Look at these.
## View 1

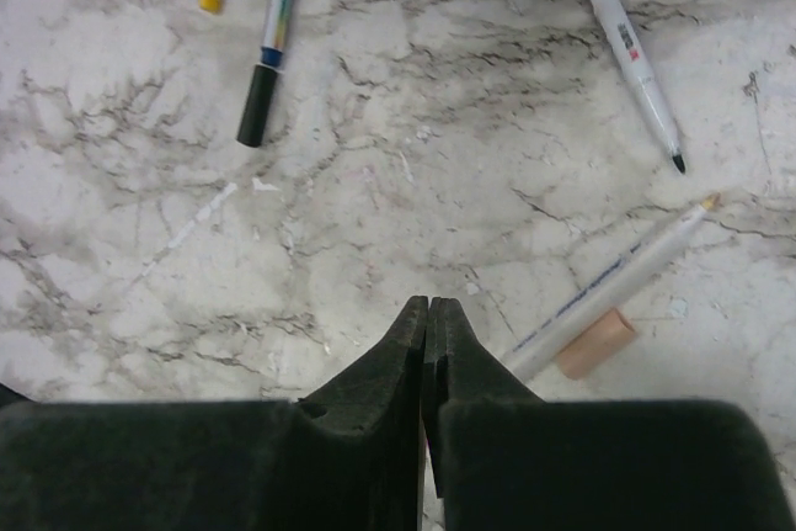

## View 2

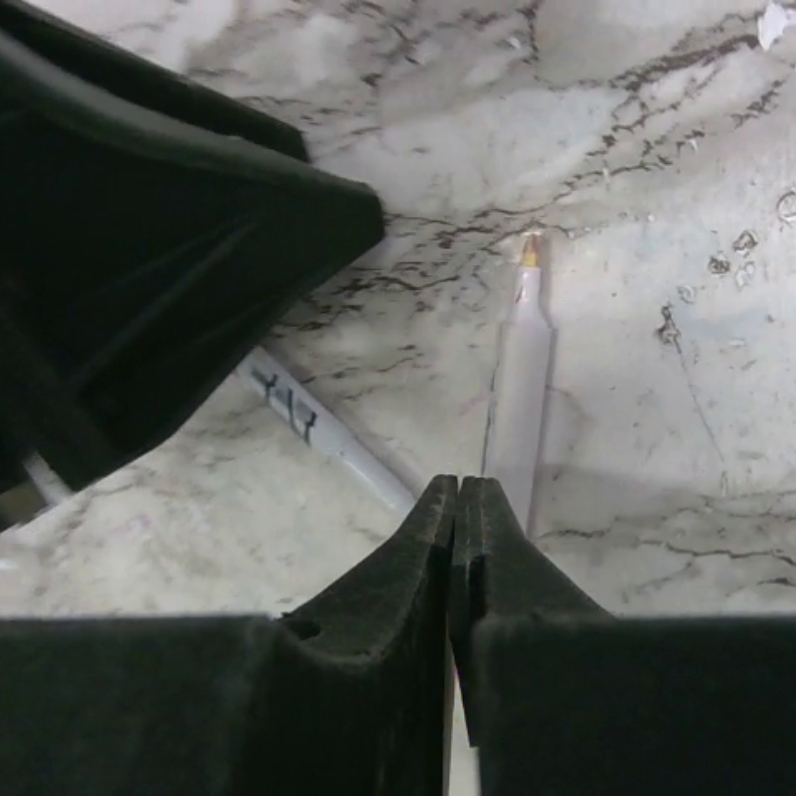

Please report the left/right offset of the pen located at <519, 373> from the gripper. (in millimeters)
Right 12mm.
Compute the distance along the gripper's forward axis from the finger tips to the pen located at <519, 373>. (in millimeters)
34mm.
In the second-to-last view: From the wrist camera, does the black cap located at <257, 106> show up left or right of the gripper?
Left.
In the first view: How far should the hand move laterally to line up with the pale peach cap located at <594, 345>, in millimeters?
Right 60mm.
